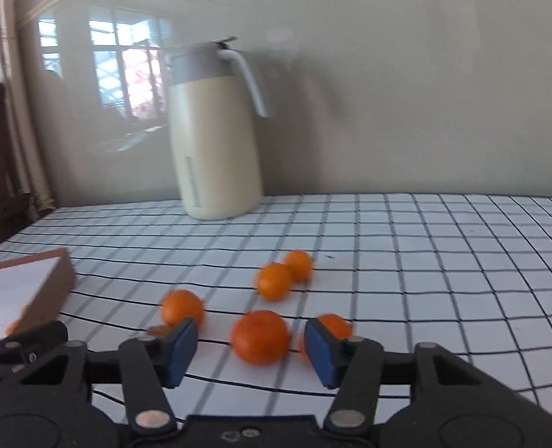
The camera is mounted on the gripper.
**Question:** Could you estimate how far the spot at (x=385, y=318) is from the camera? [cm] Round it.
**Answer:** ~26 cm

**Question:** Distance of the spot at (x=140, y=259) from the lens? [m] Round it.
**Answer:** ~0.42 m

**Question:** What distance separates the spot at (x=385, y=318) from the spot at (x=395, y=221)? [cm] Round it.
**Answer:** ~21 cm

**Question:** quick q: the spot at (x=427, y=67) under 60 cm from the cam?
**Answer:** Yes

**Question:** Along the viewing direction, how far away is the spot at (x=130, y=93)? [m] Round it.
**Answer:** ~0.61 m

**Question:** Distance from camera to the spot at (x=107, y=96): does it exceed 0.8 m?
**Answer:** No

